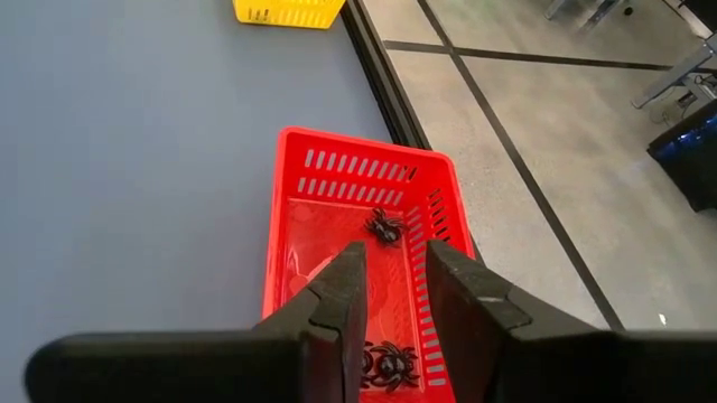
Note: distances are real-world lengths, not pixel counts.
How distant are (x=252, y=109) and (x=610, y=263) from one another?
1.690 m

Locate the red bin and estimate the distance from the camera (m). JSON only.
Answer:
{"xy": [325, 230], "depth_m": 0.248}

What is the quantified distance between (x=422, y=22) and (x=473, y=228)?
1292 millimetres

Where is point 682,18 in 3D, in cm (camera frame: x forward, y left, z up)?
(339.6, -305.2, 171.9)

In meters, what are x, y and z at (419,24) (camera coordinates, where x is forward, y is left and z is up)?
(2.002, -0.338, 0.980)

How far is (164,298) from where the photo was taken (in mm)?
197

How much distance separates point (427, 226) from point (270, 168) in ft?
0.390

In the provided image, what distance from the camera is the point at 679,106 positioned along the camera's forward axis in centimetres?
239.7

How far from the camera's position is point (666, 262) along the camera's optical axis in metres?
1.619

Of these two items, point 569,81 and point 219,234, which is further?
point 569,81

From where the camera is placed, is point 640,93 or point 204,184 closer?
point 204,184

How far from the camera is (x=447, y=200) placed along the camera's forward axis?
0.233 m

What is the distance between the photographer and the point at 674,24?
3.386 m

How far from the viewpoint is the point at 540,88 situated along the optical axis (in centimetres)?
204.7

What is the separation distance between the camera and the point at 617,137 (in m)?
2.047

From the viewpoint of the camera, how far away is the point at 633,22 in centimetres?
310.8

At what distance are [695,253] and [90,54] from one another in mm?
2345

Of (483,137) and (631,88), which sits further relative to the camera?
(631,88)
